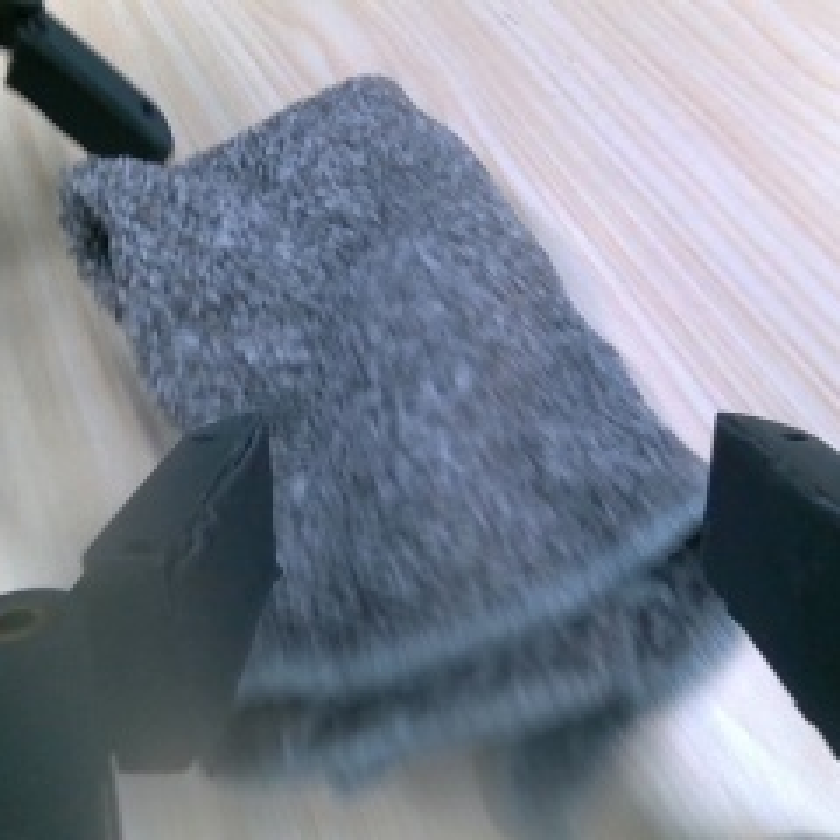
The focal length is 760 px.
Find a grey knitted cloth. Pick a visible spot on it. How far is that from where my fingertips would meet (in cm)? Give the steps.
Where the fingertips would meet: pixel (486, 463), depth ≈ 11.2 cm
Grey knitted cloth: pixel (316, 267), depth ≈ 15.7 cm
Forward = object depth - fingertip depth = 15.7 - 11.2 = 4.5 cm
Right of the fingertips ≈ -3.1 cm
Down from the fingertips ≈ -3.8 cm
Straight-line distance = sqrt(forward^2 + right^2 + down^2) = sqrt(4.5^2 + (-3.1)^2 + (-3.8)^2) = 6.7 cm
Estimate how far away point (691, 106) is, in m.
0.221
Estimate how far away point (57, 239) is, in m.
0.219
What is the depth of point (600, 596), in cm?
13.0
